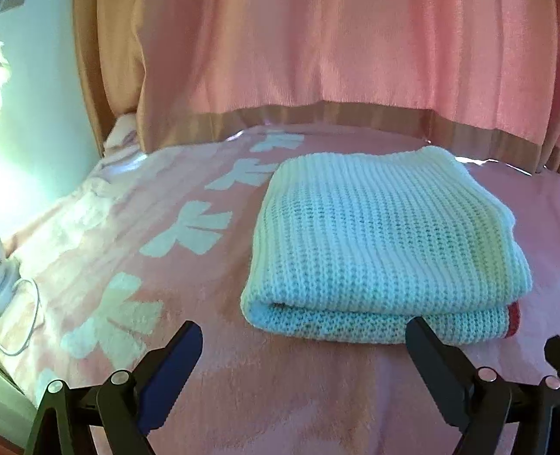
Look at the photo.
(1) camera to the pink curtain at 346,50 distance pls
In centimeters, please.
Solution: I'd say 40 centimeters.
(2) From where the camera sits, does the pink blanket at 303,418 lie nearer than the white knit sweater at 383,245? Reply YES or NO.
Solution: YES.
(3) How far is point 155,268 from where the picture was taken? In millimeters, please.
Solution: Around 253 millimeters.
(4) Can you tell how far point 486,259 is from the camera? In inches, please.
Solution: It's 6 inches away.
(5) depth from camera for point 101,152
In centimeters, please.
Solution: 56 centimeters, roughly.
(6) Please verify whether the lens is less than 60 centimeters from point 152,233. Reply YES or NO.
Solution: YES.
